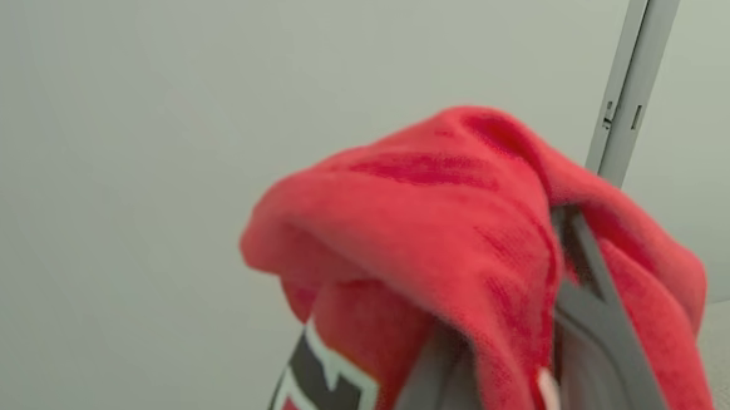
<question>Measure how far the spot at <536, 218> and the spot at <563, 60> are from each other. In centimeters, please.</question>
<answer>Around 65.3cm.</answer>
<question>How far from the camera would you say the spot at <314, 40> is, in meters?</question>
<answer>Around 0.561m.</answer>
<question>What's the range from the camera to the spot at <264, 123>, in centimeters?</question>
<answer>Around 57.7cm.</answer>
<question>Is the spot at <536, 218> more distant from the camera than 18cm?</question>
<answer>No.</answer>
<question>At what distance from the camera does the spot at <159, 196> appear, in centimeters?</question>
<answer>Around 57.2cm.</answer>
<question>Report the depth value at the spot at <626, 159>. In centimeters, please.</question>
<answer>Around 77.8cm.</answer>
